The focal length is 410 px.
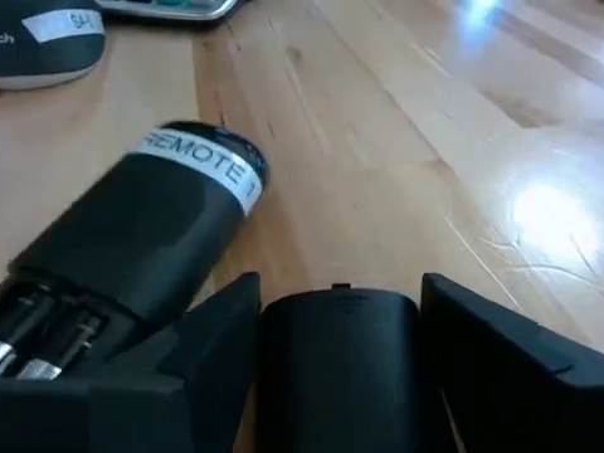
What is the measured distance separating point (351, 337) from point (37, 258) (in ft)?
0.239

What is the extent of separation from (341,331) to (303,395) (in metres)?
0.016

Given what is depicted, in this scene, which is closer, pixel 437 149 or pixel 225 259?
pixel 225 259

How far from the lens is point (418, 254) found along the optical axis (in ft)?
0.414

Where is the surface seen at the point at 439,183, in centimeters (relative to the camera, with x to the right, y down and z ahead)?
(5.1, -1.6, 15.0)

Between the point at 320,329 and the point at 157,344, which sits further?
the point at 320,329

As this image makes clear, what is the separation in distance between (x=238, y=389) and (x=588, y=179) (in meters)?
0.147

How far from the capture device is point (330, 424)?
0.252 ft

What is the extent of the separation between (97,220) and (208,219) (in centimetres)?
2.7

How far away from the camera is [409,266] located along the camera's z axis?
0.123 metres

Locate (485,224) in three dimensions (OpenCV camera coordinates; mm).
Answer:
(61, -1, 134)

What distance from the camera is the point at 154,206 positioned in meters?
0.105

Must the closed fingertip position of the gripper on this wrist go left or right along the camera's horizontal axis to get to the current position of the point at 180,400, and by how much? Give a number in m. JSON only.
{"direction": "left", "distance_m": 0.030}

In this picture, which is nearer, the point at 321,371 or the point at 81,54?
the point at 321,371

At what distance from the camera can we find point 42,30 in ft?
0.625

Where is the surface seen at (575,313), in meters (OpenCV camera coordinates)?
(0.076, 0.024, 0.109)

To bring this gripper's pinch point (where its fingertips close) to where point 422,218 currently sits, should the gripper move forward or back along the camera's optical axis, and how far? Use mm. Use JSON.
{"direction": "forward", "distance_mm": 28}

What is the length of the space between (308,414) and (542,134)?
15.8 cm

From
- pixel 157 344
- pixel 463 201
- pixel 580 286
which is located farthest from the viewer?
pixel 463 201

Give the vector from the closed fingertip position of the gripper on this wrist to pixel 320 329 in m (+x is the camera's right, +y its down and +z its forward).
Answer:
(-0.009, 0.004, -0.019)

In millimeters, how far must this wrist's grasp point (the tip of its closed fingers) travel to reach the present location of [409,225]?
39

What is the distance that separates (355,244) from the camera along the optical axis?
13.0 centimetres

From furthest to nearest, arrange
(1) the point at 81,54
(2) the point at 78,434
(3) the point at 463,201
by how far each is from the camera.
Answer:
(1) the point at 81,54, (3) the point at 463,201, (2) the point at 78,434

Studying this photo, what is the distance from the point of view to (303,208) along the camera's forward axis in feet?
0.467

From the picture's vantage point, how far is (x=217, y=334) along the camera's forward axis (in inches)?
2.82

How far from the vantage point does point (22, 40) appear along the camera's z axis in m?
0.188
